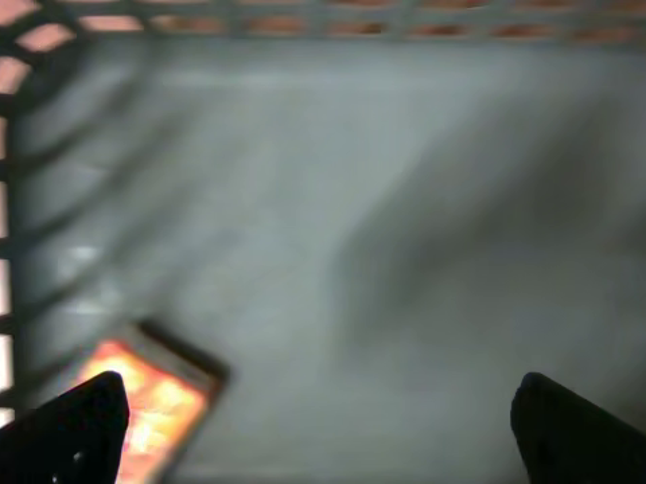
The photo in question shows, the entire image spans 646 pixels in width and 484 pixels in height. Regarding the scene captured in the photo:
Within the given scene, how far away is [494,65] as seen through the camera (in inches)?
8.31

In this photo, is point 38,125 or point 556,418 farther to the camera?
point 38,125

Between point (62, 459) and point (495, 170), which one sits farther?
point (495, 170)

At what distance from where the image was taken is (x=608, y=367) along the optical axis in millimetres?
226

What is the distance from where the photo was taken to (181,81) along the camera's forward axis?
209mm

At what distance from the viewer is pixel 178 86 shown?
20.9 centimetres

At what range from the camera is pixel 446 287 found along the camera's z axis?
0.728ft

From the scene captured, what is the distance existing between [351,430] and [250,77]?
0.185 metres

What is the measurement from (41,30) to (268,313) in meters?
0.160

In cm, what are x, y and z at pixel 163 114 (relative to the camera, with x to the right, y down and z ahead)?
(-7.7, -6.2, 21.1)

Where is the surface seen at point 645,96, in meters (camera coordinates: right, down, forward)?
(0.160, -0.072, 0.216)

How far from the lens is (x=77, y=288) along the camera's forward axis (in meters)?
0.219

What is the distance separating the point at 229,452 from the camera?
227mm

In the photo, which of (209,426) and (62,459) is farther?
(209,426)

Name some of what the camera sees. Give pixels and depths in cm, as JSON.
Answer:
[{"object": "orange packet", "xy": [148, 405], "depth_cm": 19.6}]

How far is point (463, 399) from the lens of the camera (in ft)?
0.740

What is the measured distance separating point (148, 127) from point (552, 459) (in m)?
0.206

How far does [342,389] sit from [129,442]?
0.102 m
